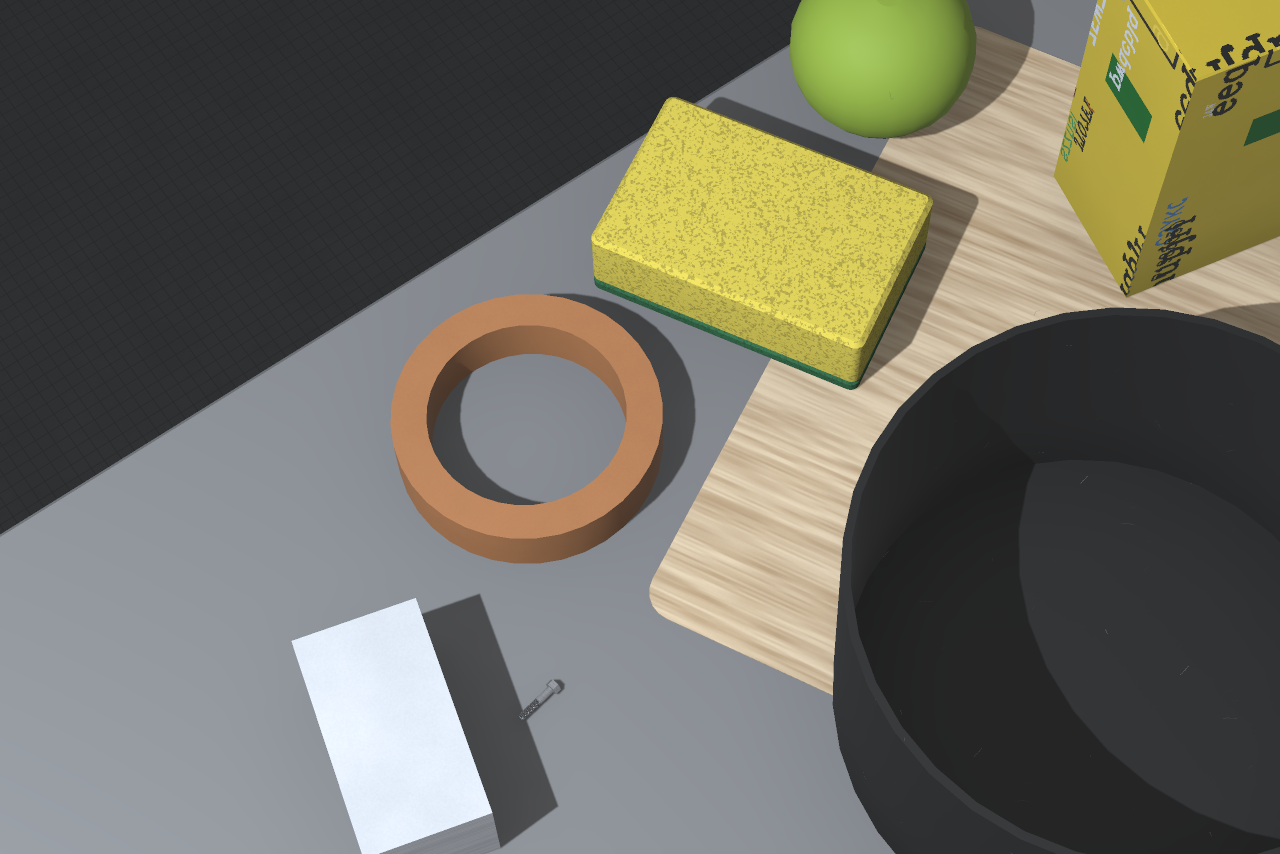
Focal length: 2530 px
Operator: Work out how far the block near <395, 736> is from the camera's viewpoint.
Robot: 34.8 in
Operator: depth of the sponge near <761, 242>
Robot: 38.3 in
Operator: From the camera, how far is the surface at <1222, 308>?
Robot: 39.4 in
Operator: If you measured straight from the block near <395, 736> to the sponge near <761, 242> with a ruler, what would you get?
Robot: 9.4 in
